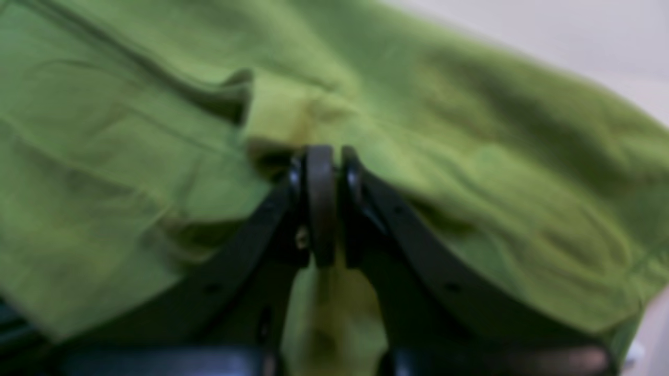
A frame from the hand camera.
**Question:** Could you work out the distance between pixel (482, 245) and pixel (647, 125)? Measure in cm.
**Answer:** Around 9.1 centimeters.

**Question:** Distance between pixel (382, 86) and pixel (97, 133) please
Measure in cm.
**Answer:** Around 13.1 centimeters.

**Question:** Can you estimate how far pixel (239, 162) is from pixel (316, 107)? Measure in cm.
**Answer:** Around 4.1 centimeters.

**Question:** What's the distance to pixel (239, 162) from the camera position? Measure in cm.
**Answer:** Around 12.5 centimeters.

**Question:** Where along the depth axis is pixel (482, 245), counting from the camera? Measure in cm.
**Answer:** Around 12.9 centimeters.

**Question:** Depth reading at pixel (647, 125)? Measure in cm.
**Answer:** Around 12.5 centimeters.

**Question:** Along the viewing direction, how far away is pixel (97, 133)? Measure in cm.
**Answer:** Around 12.6 centimeters.

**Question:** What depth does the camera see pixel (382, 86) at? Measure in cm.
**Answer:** Around 13.7 centimeters.

